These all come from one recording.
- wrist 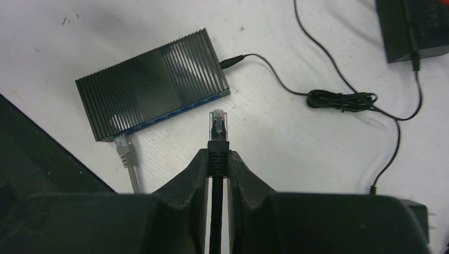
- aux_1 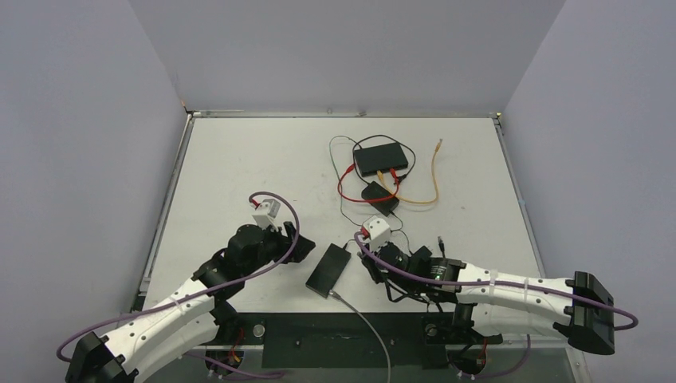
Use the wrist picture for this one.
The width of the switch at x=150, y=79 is 7 centimeters.
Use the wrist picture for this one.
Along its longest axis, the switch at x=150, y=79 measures 14 centimeters.
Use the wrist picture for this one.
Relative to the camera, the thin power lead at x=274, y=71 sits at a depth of 24 centimeters.
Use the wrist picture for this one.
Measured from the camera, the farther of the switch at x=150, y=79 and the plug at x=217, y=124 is the switch.
